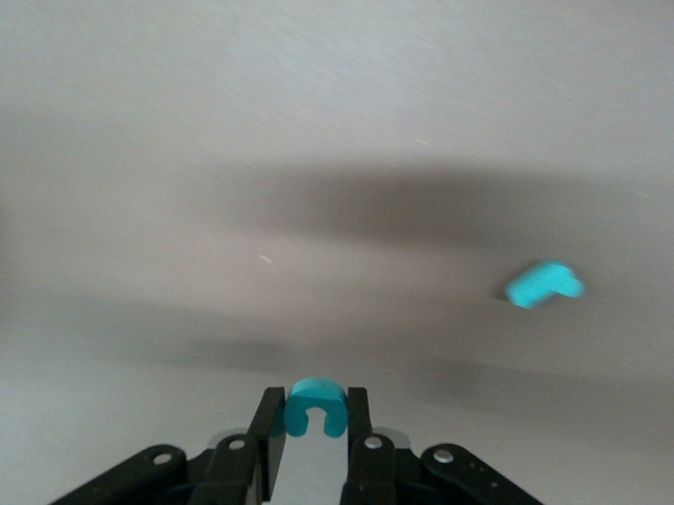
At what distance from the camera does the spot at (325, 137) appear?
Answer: 16.8cm
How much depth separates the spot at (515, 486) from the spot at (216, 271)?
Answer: 9.5cm
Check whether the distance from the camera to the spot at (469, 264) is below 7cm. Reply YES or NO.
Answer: NO
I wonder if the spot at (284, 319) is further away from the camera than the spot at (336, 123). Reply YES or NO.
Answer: YES
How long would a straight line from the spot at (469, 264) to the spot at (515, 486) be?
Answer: 9.8cm
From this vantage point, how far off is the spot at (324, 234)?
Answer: 18.1cm
